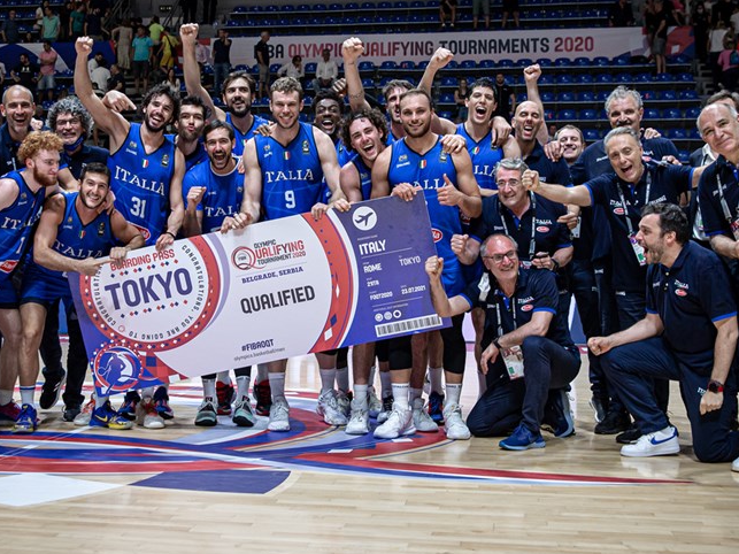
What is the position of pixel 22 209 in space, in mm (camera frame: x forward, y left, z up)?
(6343, 2320, 449)

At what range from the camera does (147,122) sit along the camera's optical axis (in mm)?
6603

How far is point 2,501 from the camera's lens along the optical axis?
15.1ft

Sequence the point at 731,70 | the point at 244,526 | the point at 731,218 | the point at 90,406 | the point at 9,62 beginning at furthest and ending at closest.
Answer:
1. the point at 9,62
2. the point at 731,70
3. the point at 90,406
4. the point at 731,218
5. the point at 244,526

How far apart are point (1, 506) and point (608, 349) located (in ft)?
12.1

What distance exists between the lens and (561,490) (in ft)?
16.3

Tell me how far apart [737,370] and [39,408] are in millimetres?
5047

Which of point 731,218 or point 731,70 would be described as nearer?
point 731,218

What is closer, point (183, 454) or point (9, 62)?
point (183, 454)

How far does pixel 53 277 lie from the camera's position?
6650 mm

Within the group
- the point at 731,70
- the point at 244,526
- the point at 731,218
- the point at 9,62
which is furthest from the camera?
the point at 9,62

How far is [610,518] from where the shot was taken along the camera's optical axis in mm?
4437

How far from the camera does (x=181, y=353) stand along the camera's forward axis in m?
6.46

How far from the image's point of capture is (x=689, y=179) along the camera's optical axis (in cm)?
646

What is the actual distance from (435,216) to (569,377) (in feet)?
4.50

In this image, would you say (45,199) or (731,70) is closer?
(45,199)

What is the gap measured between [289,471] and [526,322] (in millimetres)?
1926

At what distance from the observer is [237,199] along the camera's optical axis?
6739 millimetres

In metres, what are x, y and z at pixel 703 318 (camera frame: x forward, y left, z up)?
(5.75, -1.99, -0.25)

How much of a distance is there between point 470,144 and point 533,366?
179 cm

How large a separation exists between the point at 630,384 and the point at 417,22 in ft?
53.4

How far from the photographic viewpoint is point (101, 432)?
644cm

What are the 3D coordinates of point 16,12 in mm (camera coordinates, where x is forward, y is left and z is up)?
(23191, 8668, 6508)
